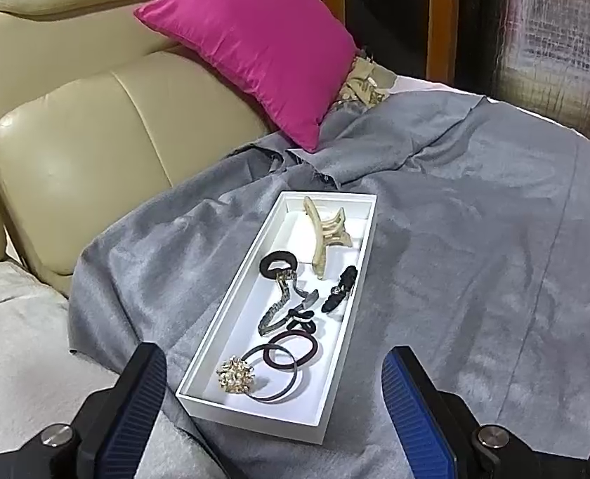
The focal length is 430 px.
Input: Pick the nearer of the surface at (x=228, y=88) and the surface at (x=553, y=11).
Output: The surface at (x=228, y=88)
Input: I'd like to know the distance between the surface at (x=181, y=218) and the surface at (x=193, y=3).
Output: 36.7cm
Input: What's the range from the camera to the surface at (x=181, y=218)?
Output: 63.0cm
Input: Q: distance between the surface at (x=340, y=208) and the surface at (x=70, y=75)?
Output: 53.2cm
